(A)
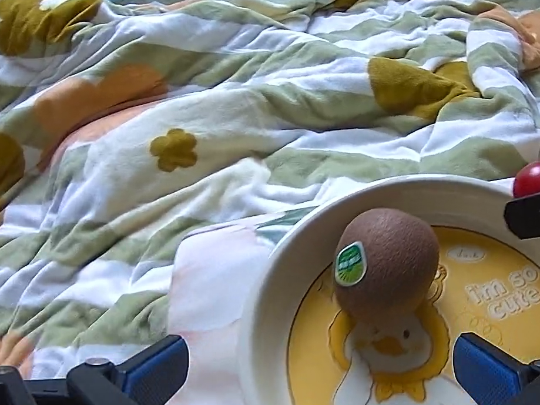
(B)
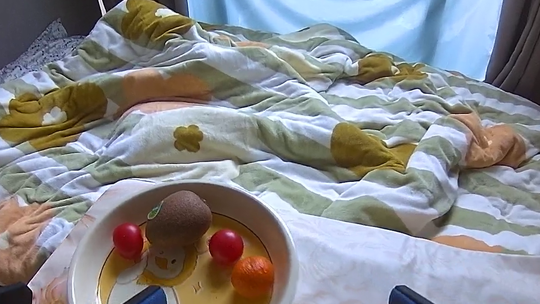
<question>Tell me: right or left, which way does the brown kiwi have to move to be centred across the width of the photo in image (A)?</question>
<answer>left</answer>
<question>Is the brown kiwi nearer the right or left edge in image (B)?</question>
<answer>left</answer>
